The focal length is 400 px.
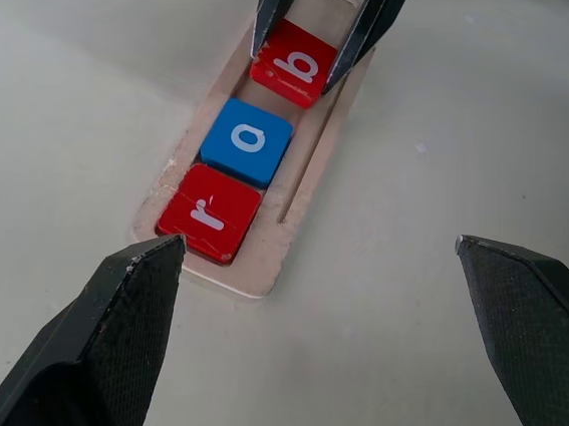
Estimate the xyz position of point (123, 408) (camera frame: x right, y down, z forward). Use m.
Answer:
(-0.028, 0.034, 0.067)

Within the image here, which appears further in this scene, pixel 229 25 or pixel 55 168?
pixel 229 25

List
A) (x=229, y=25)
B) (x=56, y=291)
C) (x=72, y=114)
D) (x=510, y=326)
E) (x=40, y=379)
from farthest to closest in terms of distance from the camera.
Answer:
(x=229, y=25)
(x=72, y=114)
(x=56, y=291)
(x=510, y=326)
(x=40, y=379)

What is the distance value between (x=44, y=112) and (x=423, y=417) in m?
0.195

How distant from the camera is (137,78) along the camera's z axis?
0.175m

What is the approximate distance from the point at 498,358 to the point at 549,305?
0.023 metres

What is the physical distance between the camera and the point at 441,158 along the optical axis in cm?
19.2

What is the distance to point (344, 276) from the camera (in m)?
0.164

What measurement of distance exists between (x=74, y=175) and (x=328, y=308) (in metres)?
0.114

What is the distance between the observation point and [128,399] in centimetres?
6.9

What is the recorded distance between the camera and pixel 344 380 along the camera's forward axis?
15.1 cm

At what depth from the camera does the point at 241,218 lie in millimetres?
155

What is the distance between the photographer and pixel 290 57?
0.173m

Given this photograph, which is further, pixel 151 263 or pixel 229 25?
pixel 229 25

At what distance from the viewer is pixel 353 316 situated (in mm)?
160

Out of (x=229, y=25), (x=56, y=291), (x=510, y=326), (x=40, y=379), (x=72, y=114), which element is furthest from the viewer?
(x=229, y=25)

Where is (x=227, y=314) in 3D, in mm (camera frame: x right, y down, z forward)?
(-22, 39, 150)

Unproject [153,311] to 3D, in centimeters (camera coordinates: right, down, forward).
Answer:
(-2.7, 2.0, 8.0)

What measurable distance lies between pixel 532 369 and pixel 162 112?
15.9 centimetres

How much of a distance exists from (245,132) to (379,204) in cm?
6.7

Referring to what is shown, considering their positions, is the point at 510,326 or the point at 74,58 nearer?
the point at 510,326

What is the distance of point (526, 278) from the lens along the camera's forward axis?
0.074 m

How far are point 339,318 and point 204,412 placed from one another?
61 millimetres
